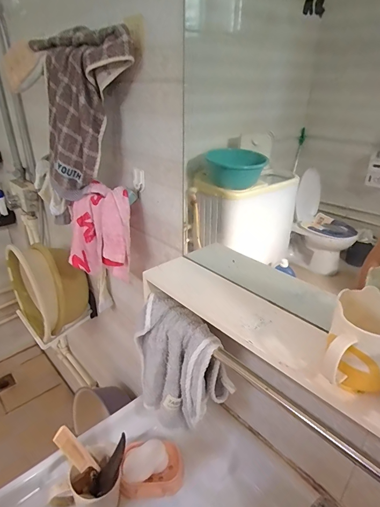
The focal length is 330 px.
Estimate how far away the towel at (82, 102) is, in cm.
62.6
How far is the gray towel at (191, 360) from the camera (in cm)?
60.7
